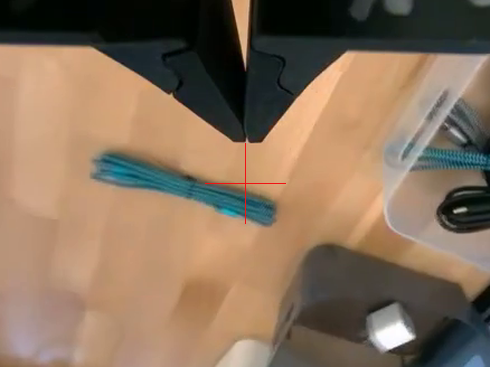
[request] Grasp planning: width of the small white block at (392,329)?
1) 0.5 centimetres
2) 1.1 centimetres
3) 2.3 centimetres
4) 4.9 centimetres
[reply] 4
